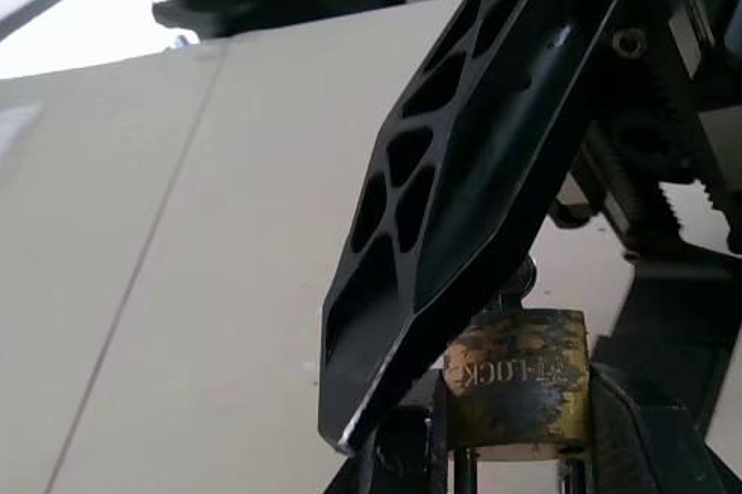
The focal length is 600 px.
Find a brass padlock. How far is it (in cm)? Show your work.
Position in the image: (517, 367)
Endpoints: (447, 384), (588, 384)
Apparent size = 588 − 447 = 141 px
Actual size ≈ 2.2 cm
Distance = focal length × actual size ÷ apparent size = 600 × 2.2 ÷ 141 = 9.4 cm
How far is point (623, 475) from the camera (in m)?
0.077
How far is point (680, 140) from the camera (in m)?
0.108
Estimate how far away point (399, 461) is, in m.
0.070
